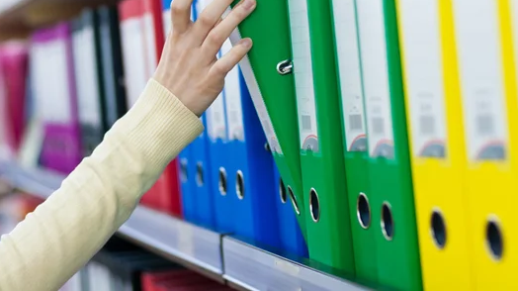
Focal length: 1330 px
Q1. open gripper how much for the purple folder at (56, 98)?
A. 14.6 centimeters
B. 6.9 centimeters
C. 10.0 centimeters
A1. B

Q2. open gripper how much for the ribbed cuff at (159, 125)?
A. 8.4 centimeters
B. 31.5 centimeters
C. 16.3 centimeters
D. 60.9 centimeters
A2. A

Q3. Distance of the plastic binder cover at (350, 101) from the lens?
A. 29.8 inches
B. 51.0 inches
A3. B

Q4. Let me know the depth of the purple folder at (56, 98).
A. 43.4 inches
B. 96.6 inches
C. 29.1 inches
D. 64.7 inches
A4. B

